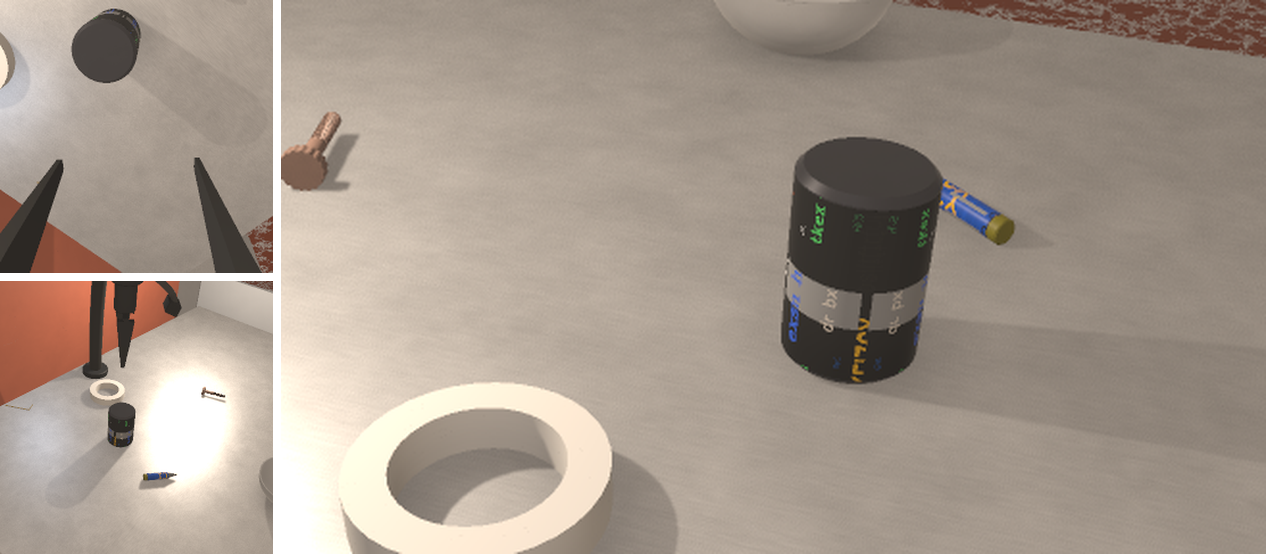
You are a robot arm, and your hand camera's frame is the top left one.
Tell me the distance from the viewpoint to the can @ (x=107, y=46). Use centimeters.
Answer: Around 30.2 cm.
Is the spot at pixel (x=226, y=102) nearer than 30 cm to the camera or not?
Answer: No
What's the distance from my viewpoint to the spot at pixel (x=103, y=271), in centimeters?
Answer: 83.1 cm, roughly.
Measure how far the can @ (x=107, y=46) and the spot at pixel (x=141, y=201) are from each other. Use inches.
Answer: approx 13.3 in
